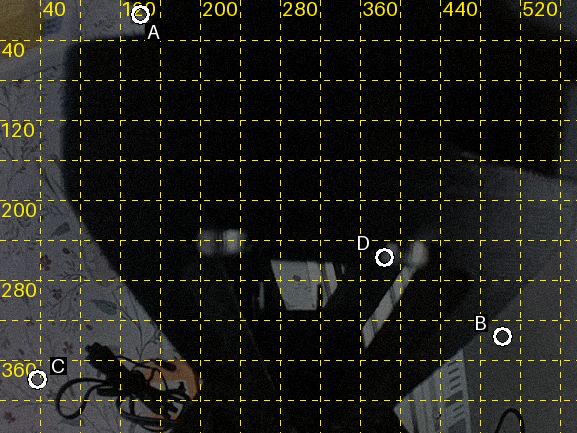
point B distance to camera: 37.3cm.
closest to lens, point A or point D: Point D.
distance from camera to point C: 26.1cm.
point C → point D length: 39.9cm.
